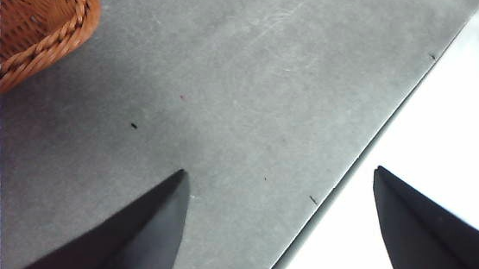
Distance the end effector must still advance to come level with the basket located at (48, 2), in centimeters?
18.3
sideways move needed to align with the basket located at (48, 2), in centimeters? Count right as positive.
-17.0
